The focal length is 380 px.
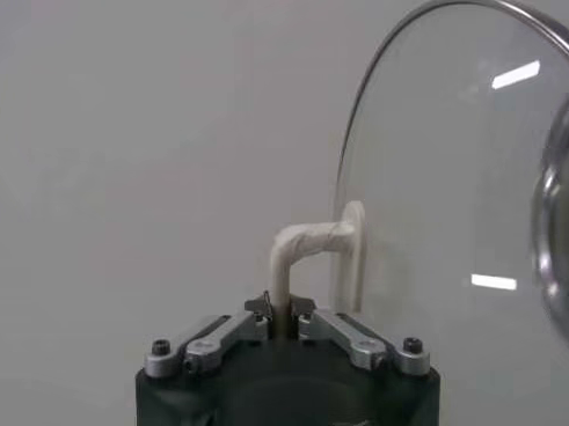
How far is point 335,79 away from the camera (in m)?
0.55

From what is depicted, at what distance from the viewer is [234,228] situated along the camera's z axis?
56.1 cm

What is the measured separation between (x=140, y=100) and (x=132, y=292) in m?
0.29

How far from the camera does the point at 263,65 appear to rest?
0.56 meters

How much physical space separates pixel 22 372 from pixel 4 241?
21.0 cm

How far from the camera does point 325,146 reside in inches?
21.82

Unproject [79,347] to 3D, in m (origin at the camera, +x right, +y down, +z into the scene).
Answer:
(-0.321, 0.211, 0.568)

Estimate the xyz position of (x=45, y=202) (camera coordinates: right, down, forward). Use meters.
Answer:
(-0.376, -0.017, 0.570)

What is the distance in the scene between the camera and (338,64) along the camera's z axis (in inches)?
21.83

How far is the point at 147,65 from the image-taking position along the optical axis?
0.57m

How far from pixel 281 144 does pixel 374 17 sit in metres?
0.22

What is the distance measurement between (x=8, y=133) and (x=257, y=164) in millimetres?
409

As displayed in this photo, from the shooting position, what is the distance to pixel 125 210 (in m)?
0.57

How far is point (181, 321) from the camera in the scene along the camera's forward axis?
1.852 feet

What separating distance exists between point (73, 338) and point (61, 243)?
150 millimetres

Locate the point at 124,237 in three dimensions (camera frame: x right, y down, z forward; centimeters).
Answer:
(-24.6, 3.8, 56.7)

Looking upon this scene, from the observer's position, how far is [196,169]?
56.3 cm

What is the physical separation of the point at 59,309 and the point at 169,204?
243mm
